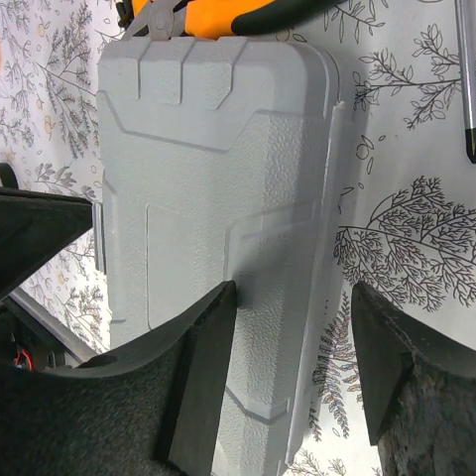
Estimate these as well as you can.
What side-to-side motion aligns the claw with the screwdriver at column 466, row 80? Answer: Best guess: 5.8 centimetres to the right.
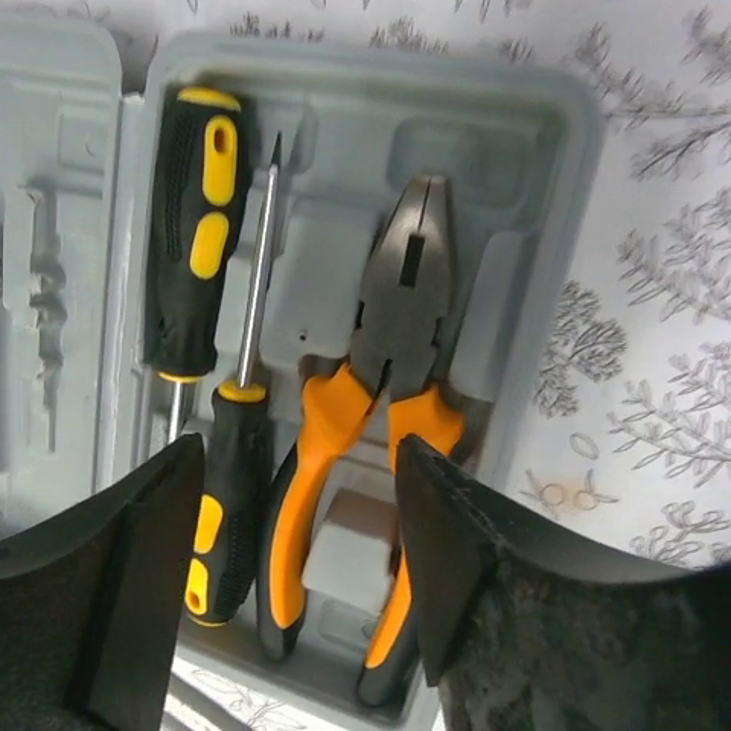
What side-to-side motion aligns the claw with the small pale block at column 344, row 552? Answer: Best guess: 1.4 centimetres to the right.
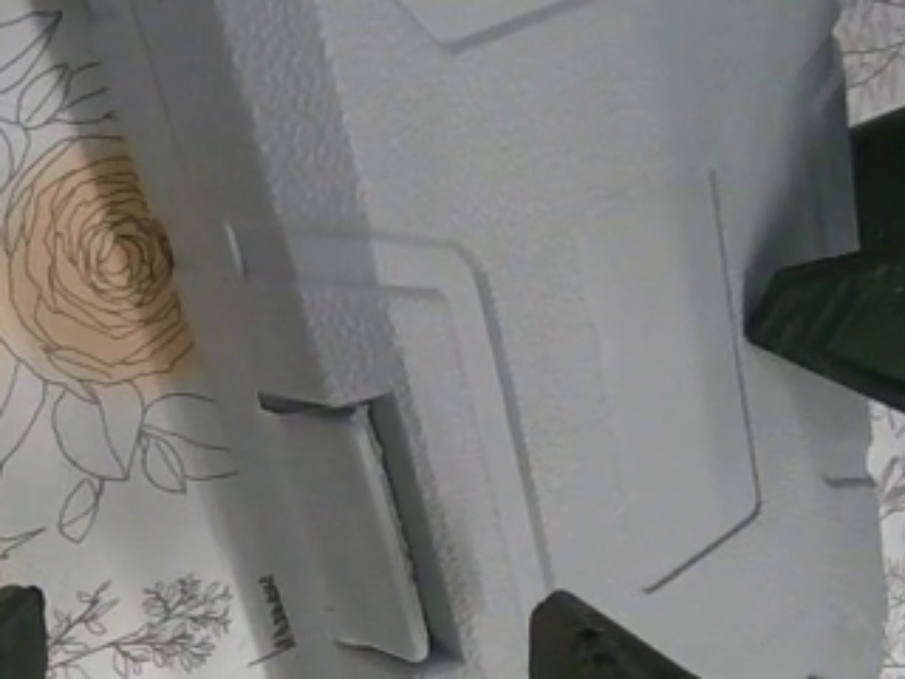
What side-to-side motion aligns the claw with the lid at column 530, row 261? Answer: Best guess: 3.4 centimetres to the right.
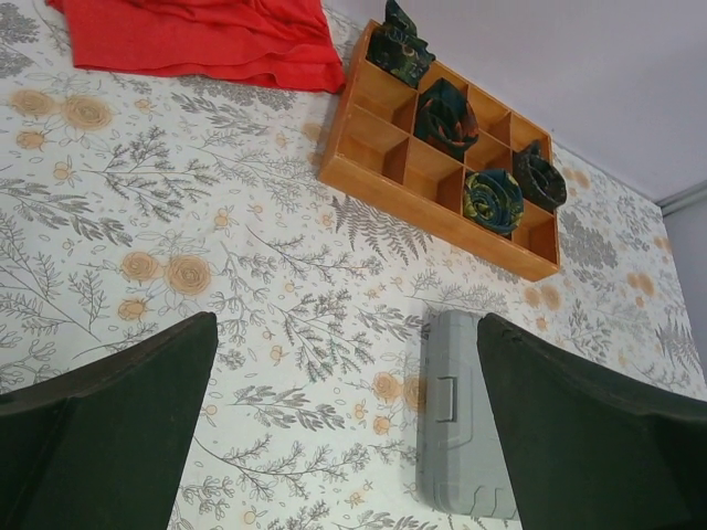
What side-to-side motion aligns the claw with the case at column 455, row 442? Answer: Best guess: 9.6 centimetres to the right.
